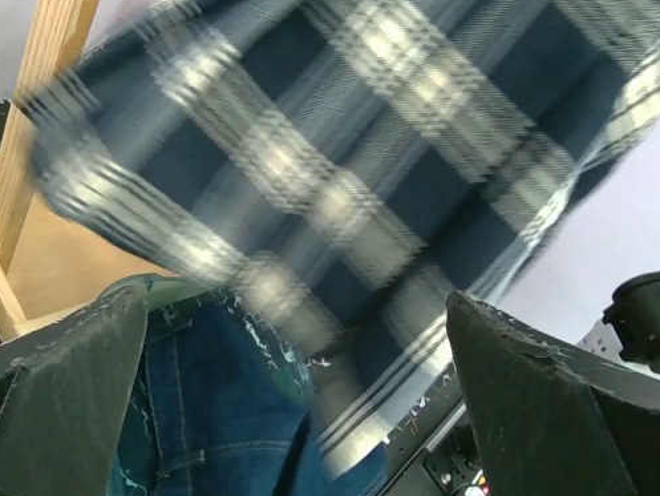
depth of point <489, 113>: 10 inches
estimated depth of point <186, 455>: 20 inches
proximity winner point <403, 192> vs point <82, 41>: point <403, 192>
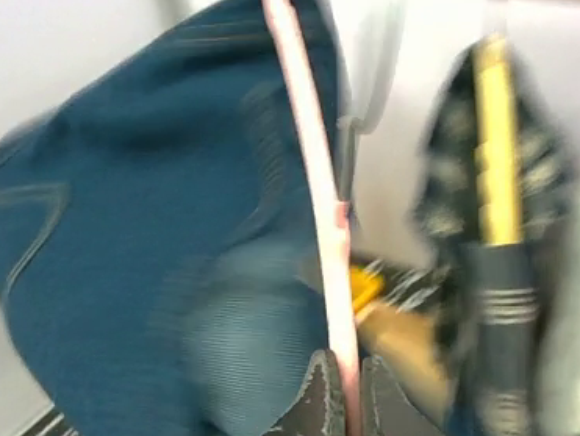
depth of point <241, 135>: 11 inches
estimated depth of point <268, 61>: 11 inches
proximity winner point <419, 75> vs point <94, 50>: point <419, 75>
